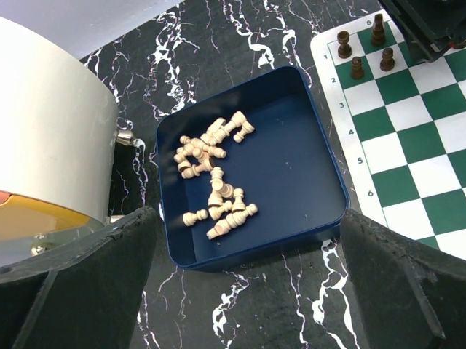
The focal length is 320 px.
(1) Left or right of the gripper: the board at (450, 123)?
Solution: right
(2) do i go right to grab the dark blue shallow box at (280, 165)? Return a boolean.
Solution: true
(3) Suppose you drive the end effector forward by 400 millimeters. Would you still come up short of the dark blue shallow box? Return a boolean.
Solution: false
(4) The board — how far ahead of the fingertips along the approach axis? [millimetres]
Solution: 162 millimeters
